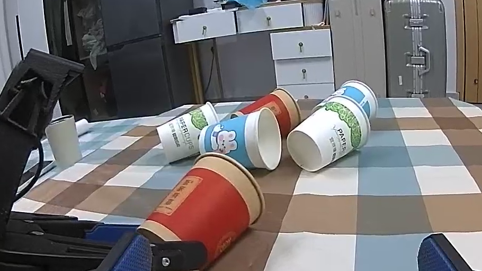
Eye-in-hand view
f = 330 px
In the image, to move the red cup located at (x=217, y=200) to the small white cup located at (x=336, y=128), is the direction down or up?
up
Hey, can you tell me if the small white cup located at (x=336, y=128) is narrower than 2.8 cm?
Nope
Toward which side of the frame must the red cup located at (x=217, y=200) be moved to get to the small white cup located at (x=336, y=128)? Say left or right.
right
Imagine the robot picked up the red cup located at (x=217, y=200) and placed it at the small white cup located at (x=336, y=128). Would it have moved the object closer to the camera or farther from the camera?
farther
